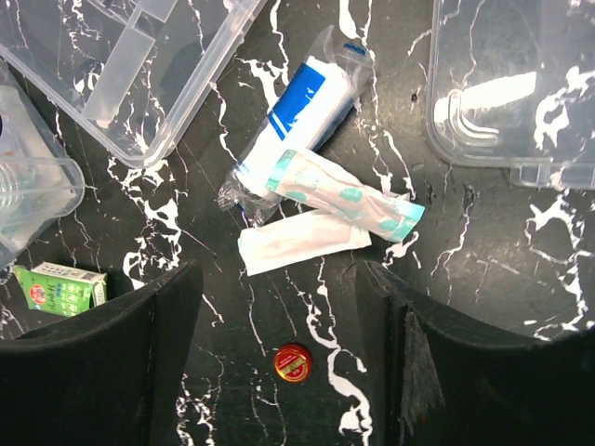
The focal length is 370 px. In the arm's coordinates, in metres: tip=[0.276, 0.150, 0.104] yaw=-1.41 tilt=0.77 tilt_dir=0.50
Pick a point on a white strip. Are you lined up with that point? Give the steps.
White strip: pixel (303, 240)
Going straight down, the gripper lands at: (321, 234)
Offset right in the image ≈ -0.012 m
Offset up in the image ≈ -0.004 m
Image right, in the arm's axes = (cos(yaw), sin(yaw)) = (cos(-1.41), sin(-1.41)) = (0.160, -0.987)
Image up, in the arm's axes = (-sin(yaw), cos(yaw)) = (0.987, 0.160)
Move = offset right × image right + offset up × image up = -0.012 × (0.160, -0.987) + (-0.004) × (0.987, 0.160) = (-0.006, 0.011) m
New position = tip + move = (0.276, 0.150) + (-0.006, 0.011) = (0.270, 0.161) m
Distance to move = √((-0.006)² + 0.011²) = 0.013 m
Lined up (within 0.02 m)? 0.013 < 0.02, so yes
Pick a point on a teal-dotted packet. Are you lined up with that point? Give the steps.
Teal-dotted packet: pixel (349, 195)
Going straight down, the gripper lands at: (321, 234)
Offset right in the image ≈ 0.018 m
Offset up in the image ≈ 0.026 m
Image right, in the arm's axes = (cos(yaw), sin(yaw)) = (cos(-1.41), sin(-1.41)) = (0.160, -0.987)
Image up, in the arm's axes = (-sin(yaw), cos(yaw)) = (0.987, 0.160)
Move = offset right × image right + offset up × image up = 0.018 × (0.160, -0.987) + 0.026 × (0.987, 0.160) = (0.029, -0.014) m
New position = tip + move = (0.276, 0.150) + (0.029, -0.014) = (0.305, 0.136) m
Distance to move = √(0.029² + (-0.014)²) = 0.032 m
Lined up (within 0.02 m)? 0.032 ≥ 0.02, so no
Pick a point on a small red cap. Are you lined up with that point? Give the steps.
Small red cap: pixel (294, 362)
Going straight down, the gripper lands at: (321, 234)
Offset right in the image ≈ -0.018 m
Offset up in the image ≈ -0.090 m
Image right, in the arm's axes = (cos(yaw), sin(yaw)) = (cos(-1.41), sin(-1.41)) = (0.160, -0.987)
Image up, in the arm's axes = (-sin(yaw), cos(yaw)) = (0.987, 0.160)
Move = offset right × image right + offset up × image up = -0.018 × (0.160, -0.987) + (-0.090) × (0.987, 0.160) = (-0.092, 0.003) m
New position = tip + move = (0.276, 0.150) + (-0.092, 0.003) = (0.184, 0.153) m
Distance to move = √((-0.092)² + 0.003²) = 0.092 m
Lined up (within 0.02 m)? 0.092 ≥ 0.02, so no
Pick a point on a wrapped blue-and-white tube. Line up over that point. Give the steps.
Wrapped blue-and-white tube: pixel (303, 116)
Going straight down, the gripper lands at: (321, 234)
Offset right in the image ≈ -0.006 m
Offset up in the image ≈ 0.068 m
Image right, in the arm's axes = (cos(yaw), sin(yaw)) = (cos(-1.41), sin(-1.41)) = (0.160, -0.987)
Image up, in the arm's axes = (-sin(yaw), cos(yaw)) = (0.987, 0.160)
Move = offset right × image right + offset up × image up = -0.006 × (0.160, -0.987) + 0.068 × (0.987, 0.160) = (0.066, 0.017) m
New position = tip + move = (0.276, 0.150) + (0.066, 0.017) = (0.342, 0.167) m
Distance to move = √(0.066² + 0.017²) = 0.068 m
Already lined up (within 0.02 m)? 0.068 ≥ 0.02, so no
